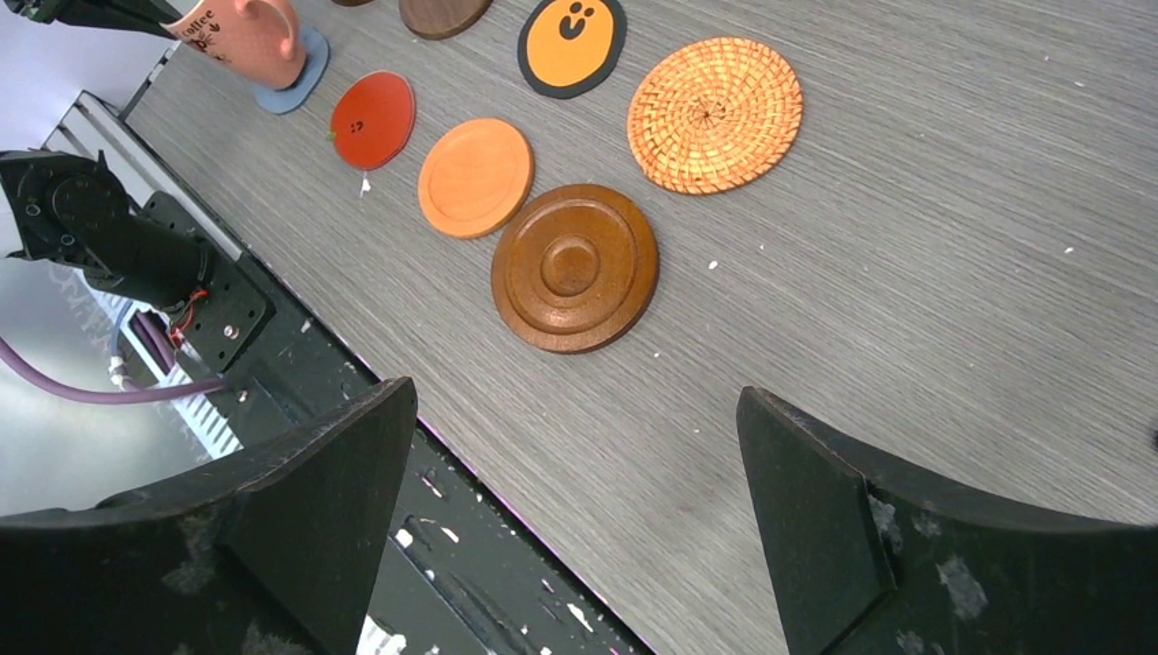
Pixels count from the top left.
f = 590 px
Judging by the image, how wide do you think the orange coaster at (475, 176) is in meters? Tell me briefly.
=> Somewhere near 0.090 m.
How far from the camera would you say the black-and-orange coaster at (572, 37) is in meters? Tell me briefly.
=> I'd estimate 0.417 m.
Please tell me the depth of the tan cup at (243, 30) as seen from the camera. I need it in meters. Tell me briefly.
=> 0.450 m, roughly.
how far between the orange coaster at (475, 176) and the tan cup at (243, 30)
I need it in meters. Tell me briefly.
=> Approximately 0.226 m.
